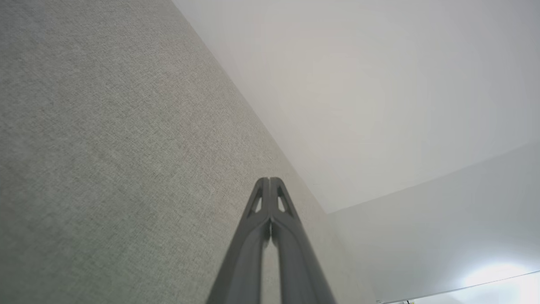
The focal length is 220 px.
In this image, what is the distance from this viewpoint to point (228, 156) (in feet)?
0.90

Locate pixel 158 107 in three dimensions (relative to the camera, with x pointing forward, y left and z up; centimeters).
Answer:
(21.5, 11.0, 4.4)

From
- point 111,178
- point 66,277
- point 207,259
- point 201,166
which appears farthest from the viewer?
point 201,166

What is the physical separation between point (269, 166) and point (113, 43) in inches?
9.99

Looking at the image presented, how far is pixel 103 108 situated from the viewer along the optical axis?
6.62 inches

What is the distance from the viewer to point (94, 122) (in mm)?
157

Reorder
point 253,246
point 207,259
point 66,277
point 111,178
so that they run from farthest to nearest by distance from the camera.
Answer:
point 207,259 → point 111,178 → point 66,277 → point 253,246

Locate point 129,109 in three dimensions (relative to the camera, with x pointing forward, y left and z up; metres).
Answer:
(0.187, 0.121, 0.037)

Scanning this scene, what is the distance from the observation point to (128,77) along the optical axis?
20.3 cm

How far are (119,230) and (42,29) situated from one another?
16.3 centimetres

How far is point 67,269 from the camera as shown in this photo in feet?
0.37

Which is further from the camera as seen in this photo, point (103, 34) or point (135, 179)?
point (103, 34)

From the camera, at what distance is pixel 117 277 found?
0.13 m

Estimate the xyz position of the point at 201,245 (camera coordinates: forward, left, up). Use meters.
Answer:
(0.186, 0.060, -0.082)

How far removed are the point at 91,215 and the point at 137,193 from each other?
33mm

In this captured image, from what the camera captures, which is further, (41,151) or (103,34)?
(103,34)

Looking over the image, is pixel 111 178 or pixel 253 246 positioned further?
pixel 111 178

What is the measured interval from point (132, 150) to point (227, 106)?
18.8cm

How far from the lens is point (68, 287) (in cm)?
10.9

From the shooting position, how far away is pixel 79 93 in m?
0.16

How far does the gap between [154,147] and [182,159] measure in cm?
2.8

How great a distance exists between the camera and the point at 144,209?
0.16m

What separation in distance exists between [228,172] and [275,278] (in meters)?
0.14
